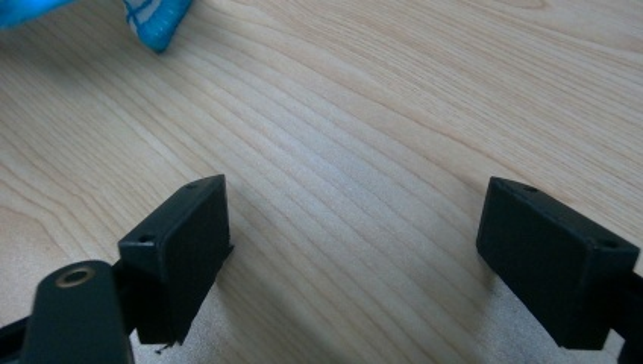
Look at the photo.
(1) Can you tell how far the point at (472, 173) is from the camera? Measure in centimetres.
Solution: Around 11.3 cm.
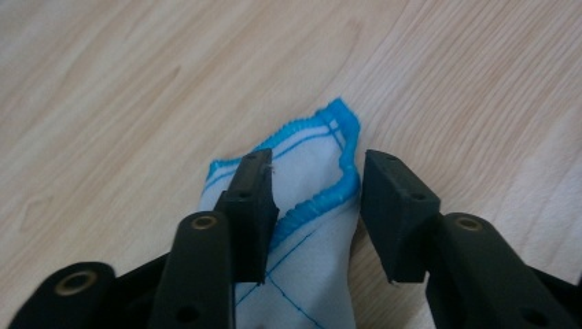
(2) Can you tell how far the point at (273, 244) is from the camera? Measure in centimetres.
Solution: Around 9.4 cm.
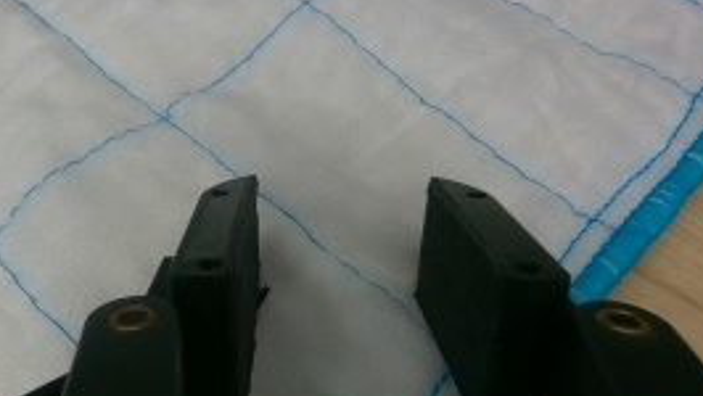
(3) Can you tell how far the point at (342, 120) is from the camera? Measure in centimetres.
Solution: Around 13.3 cm.
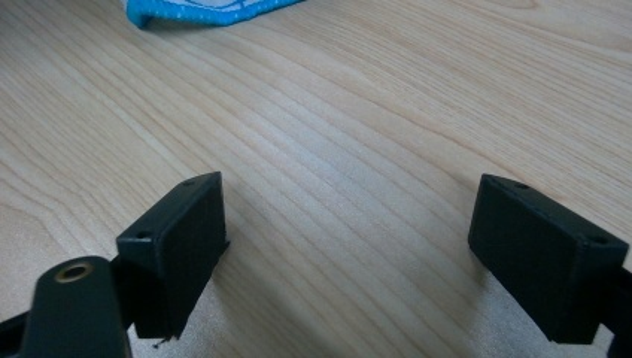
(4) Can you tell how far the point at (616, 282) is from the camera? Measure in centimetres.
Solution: Around 6.0 cm.
